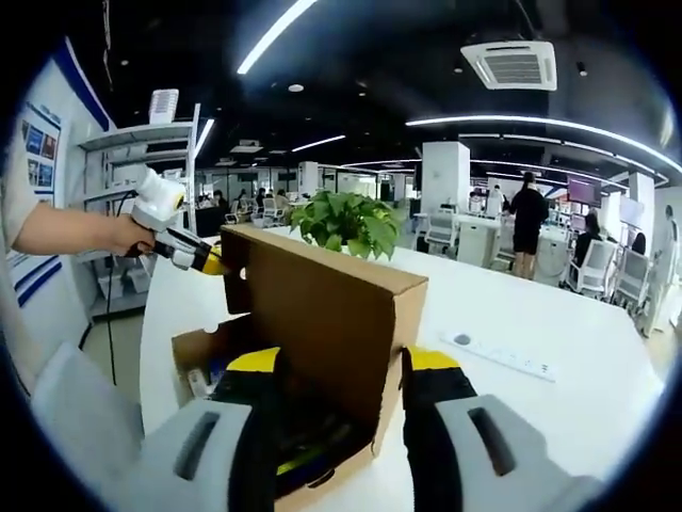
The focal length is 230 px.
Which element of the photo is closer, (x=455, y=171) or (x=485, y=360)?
(x=485, y=360)

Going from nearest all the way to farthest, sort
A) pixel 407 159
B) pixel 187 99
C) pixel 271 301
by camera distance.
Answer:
pixel 271 301, pixel 187 99, pixel 407 159

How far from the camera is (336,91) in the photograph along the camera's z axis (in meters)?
2.801

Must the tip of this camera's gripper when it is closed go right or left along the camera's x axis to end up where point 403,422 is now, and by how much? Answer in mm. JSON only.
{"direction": "right", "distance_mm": 75}

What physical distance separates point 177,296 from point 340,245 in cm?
55.1

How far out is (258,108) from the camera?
3.153 metres

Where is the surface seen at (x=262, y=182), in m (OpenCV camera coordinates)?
(-2.339, -2.055, 6.152)

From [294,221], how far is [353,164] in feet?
17.714

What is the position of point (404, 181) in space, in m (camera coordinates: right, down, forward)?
(1.595, -1.792, 5.369)

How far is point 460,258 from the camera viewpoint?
2796 mm

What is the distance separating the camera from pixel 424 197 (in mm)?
5248

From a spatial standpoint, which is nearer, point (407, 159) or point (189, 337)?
point (189, 337)

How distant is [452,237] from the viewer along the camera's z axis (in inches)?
113.77

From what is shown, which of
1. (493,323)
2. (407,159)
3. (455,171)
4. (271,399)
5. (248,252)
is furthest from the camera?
(407,159)

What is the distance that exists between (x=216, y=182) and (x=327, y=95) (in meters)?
4.040

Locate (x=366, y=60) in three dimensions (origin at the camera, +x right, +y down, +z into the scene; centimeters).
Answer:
(29.1, -229.2, 194.1)

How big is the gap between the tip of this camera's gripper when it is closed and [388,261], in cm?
84.4

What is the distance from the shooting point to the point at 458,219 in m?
2.801

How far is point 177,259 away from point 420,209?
5690mm

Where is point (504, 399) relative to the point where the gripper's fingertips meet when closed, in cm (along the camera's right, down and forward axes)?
(25.5, 18.5, 10.5)

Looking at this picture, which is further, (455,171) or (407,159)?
(407,159)

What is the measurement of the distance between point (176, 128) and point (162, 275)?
170.2cm

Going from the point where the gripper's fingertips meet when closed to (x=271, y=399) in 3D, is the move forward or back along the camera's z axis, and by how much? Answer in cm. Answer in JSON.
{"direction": "back", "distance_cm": 6.1}

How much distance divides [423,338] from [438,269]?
49.4cm

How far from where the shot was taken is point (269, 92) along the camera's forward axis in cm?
265.1

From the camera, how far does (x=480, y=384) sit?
282 mm

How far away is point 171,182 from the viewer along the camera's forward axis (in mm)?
239
